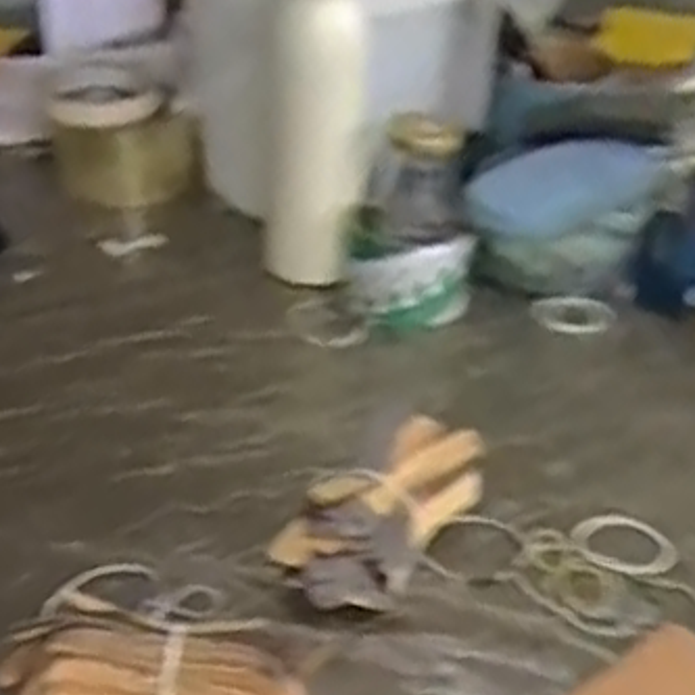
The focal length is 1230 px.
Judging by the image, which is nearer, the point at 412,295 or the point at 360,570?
the point at 360,570

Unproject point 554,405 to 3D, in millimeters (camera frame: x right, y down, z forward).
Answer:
(125, 35, 739)

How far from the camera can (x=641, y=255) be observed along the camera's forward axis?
0.813 meters

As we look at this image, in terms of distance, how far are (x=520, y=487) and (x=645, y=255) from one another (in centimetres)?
21.9

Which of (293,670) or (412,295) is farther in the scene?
(412,295)

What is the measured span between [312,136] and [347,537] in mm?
343

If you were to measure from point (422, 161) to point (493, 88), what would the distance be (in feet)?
0.493

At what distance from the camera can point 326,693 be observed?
524 millimetres

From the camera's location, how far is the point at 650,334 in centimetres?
82.0

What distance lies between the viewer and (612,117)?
84.5 cm

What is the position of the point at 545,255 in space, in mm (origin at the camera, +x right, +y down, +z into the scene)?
(133, -61, 827)

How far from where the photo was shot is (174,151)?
0.947 metres

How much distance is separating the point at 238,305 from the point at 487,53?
0.899 feet

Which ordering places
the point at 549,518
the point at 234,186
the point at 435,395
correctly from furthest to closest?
the point at 234,186
the point at 435,395
the point at 549,518

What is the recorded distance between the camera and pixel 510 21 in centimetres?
88.1

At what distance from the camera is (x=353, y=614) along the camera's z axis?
562mm

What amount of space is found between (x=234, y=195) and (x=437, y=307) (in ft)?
0.621

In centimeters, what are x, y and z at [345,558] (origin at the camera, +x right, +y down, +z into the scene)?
(-0.1, 9.7, 56.0)

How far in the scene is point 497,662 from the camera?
1.829ft

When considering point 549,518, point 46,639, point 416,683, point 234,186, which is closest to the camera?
point 46,639

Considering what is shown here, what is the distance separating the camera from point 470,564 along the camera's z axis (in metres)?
0.619

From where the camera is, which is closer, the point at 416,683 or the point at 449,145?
the point at 416,683

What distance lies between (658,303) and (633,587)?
0.926ft
